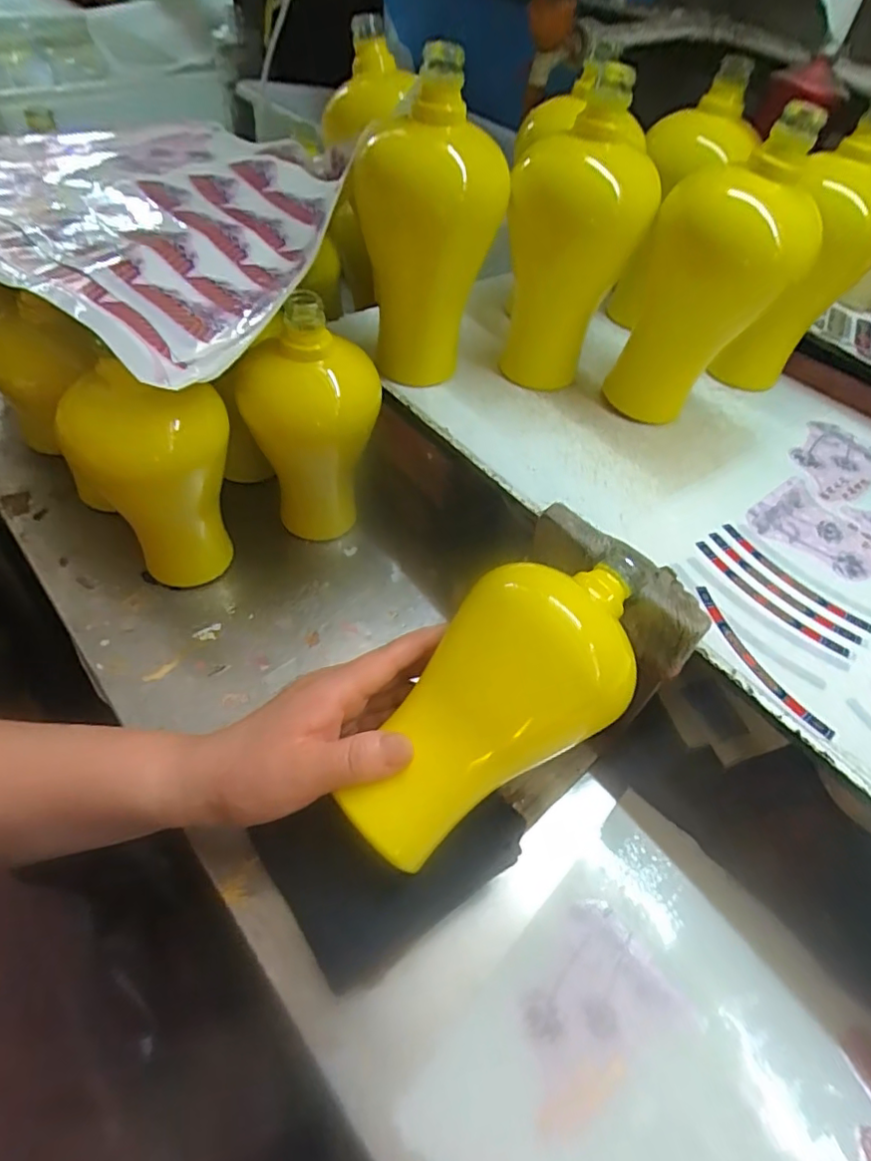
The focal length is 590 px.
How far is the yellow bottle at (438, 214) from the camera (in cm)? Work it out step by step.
Edges: (432, 41), (432, 386)
Real size ≈ 26.0 cm
Size in the image = 386 - 41 = 345 px
Depth = focal length × real size / size in the image = 590 × 26.0 / 345 = 44.5 cm
